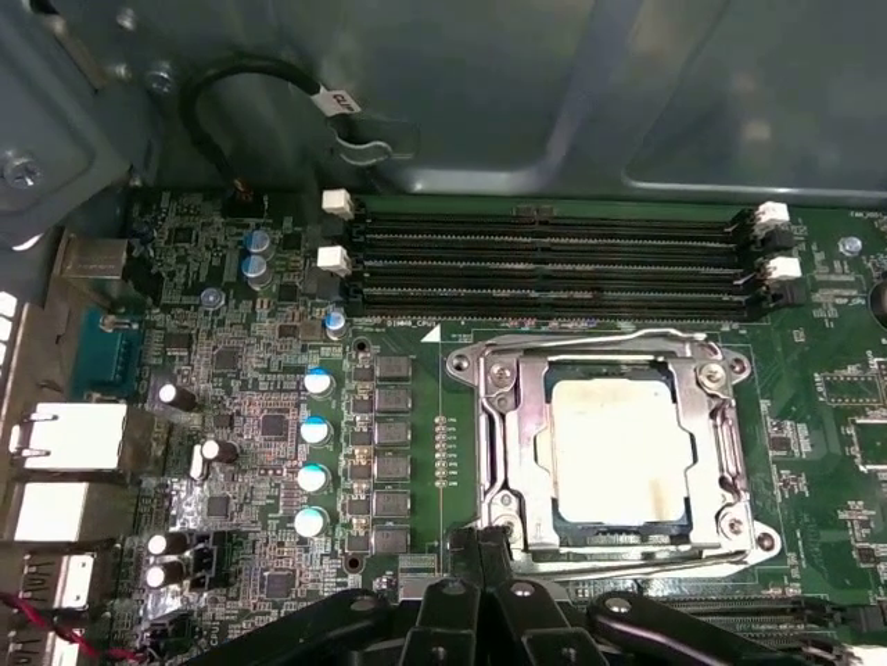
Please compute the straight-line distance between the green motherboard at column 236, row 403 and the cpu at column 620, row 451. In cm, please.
12.1 cm
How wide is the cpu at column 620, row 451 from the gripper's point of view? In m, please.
0.048 m
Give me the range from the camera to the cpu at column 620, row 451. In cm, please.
16.9 cm
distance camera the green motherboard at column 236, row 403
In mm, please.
174 mm
